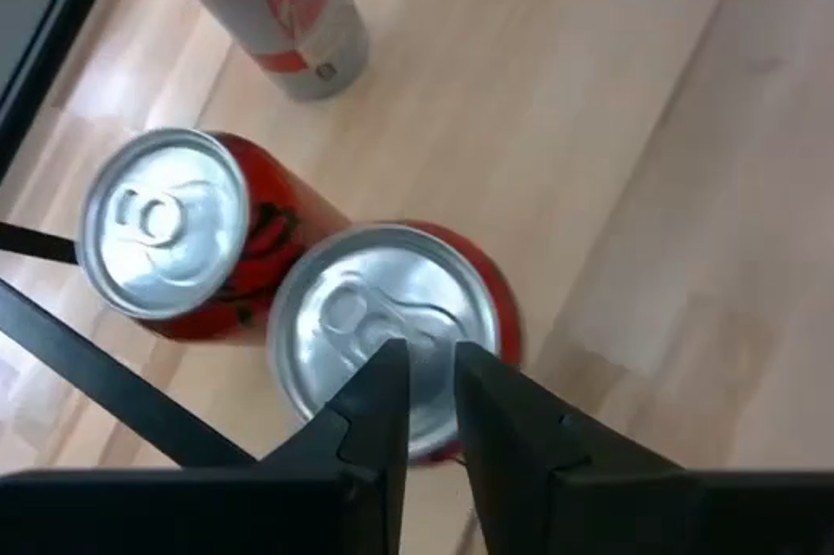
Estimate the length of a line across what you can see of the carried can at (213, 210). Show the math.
Physical size ≈ 5.7 cm
Endpoints: (135, 318), (259, 148)
Size in pixels = √((259 − 135)² + (318 − 148)²) = 210 px
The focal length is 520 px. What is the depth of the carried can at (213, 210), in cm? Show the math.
Distance from the camera = focal length × physical size ÷ size in pixels = 520 × 5.7 ÷ 210 = 14.1 cm
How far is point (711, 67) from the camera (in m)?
0.27
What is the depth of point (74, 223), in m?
0.36
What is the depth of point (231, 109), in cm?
33.7
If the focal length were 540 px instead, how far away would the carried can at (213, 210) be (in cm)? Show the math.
Distance from the camera = focal length × physical size ÷ size in pixels = 540 × 5.7 ÷ 210 = 14.7 cm
